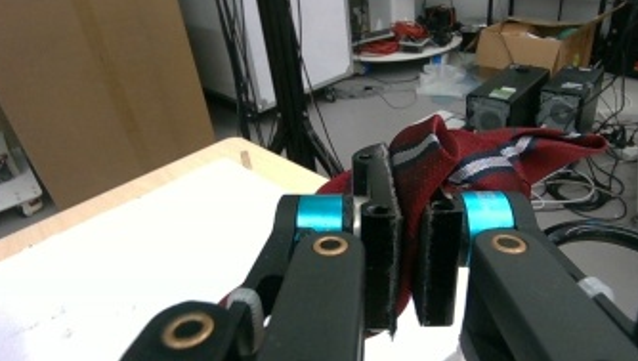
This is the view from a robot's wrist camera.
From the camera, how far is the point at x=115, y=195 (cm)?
About 61.3 cm
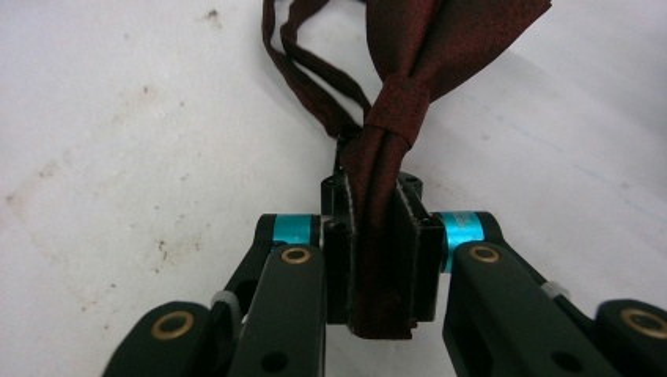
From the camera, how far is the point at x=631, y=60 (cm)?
About 13.8 cm
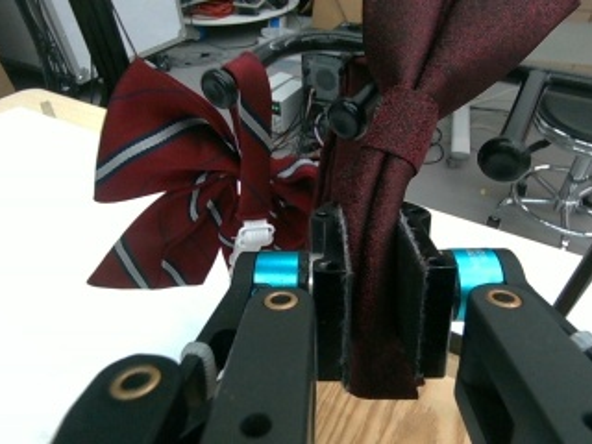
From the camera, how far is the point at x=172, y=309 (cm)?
About 29.9 cm
